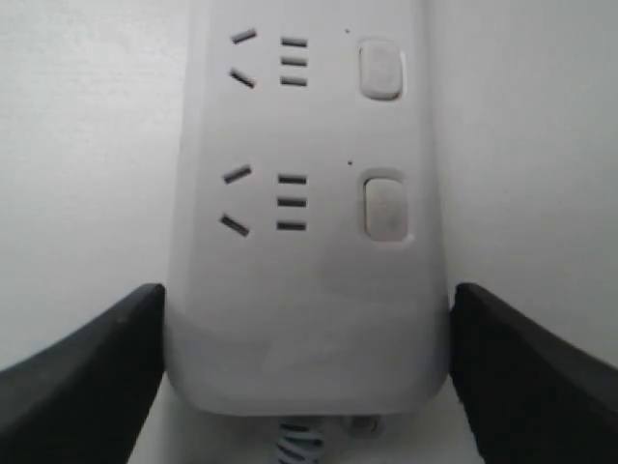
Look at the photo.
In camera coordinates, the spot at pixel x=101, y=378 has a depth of 9 centimeters.
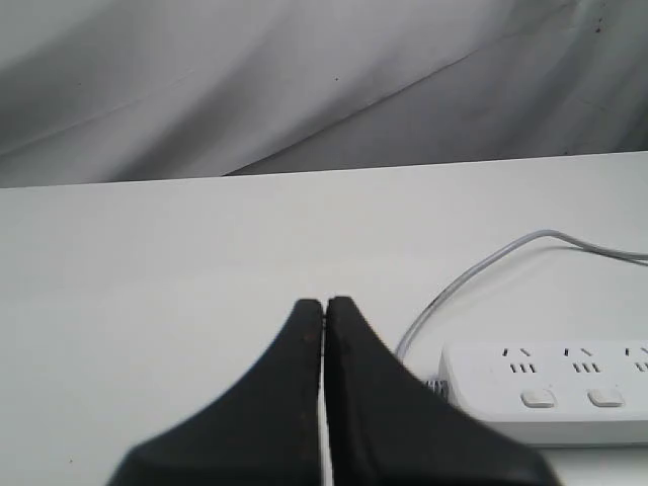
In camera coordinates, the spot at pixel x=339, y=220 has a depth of 58 centimeters.
